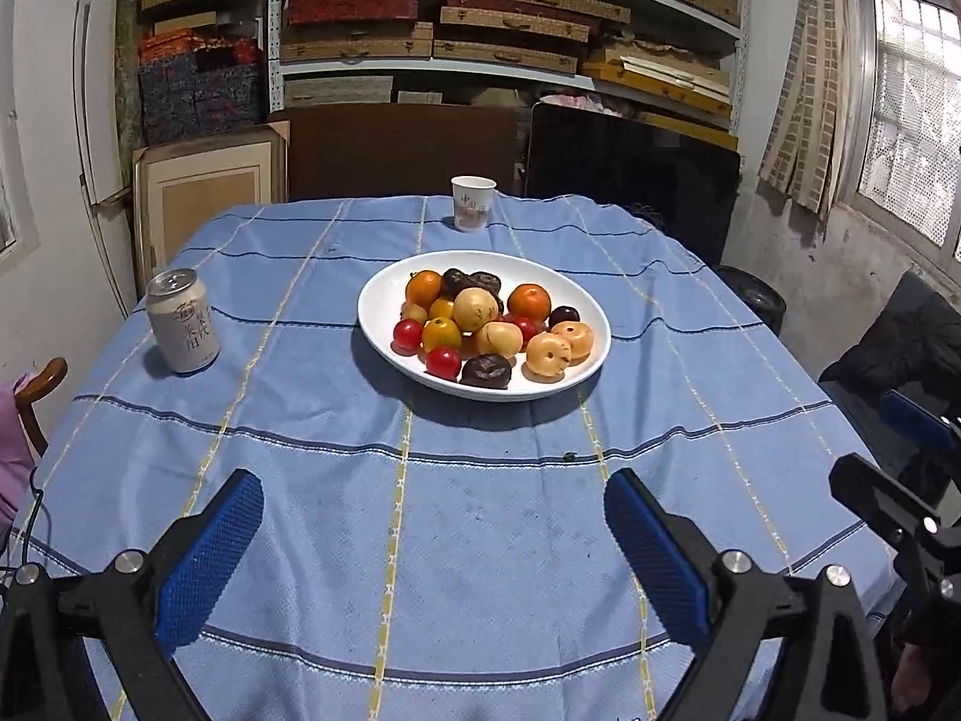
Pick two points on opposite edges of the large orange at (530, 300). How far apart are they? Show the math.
Real span ≈ 4.4 cm
Edge pixels: (510, 295), (551, 307)
Span in the image = √((551 - 510)² + (307 - 295)²) = 43 px
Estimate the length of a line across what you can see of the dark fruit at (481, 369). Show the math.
Real span ≈ 4.0 cm
Edge pixels: (464, 367), (511, 373)
Span in the image = √((511 - 464)² + (373 - 367)²) = 47 px
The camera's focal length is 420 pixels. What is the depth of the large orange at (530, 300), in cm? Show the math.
Depth = focal length × real span / span in the image = 420 × 4.4 / 43 = 43.0 cm
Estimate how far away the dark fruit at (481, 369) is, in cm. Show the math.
Depth = focal length × real span / span in the image = 420 × 4.0 / 47 = 35.7 cm
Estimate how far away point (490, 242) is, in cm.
64.6
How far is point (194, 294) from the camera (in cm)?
34.0
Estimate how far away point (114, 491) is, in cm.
24.8
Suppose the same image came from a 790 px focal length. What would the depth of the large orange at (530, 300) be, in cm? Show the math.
Depth = focal length × real span / span in the image = 790 × 4.4 / 43 = 80.8 cm
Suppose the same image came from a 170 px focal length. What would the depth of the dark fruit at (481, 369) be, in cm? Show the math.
Depth = focal length × real span / span in the image = 170 × 4.0 / 47 = 14.5 cm
